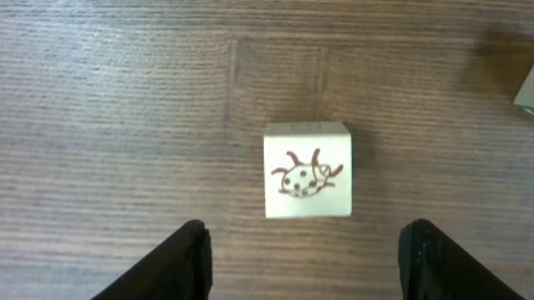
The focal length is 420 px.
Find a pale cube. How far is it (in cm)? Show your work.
Position in the image: (306, 147)
Edge pixels: (264, 170), (351, 170)
Size in pixels = 351 - 264 = 87 px
Physical size ≈ 3.0 cm
Distance = focal length * physical size / size in pixels = 420 * 3.0 / 87 = 14.5 cm
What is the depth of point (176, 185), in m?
0.173
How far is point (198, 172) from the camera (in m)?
0.173
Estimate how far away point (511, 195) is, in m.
0.179
